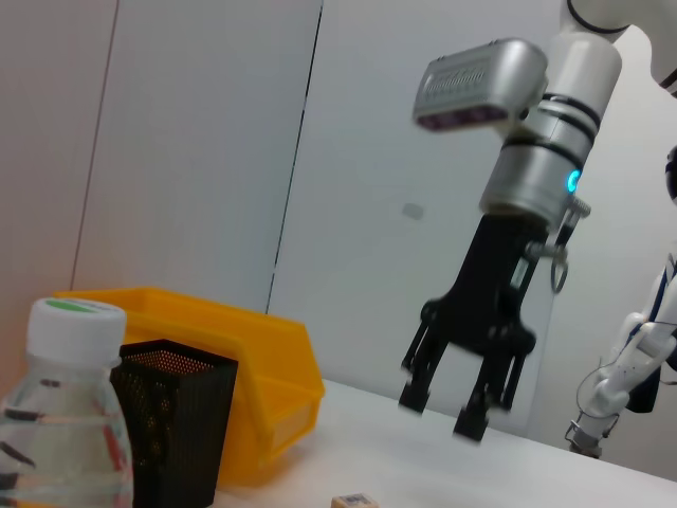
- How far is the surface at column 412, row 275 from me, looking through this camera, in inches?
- ~36.9 in
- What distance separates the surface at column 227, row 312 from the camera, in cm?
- ~66.9 cm
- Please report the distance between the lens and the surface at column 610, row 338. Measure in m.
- ~2.525 m
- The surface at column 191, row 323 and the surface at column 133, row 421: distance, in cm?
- ~24.3 cm
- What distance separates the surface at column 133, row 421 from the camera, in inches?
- ~17.2 in
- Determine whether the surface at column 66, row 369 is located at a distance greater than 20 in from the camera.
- No
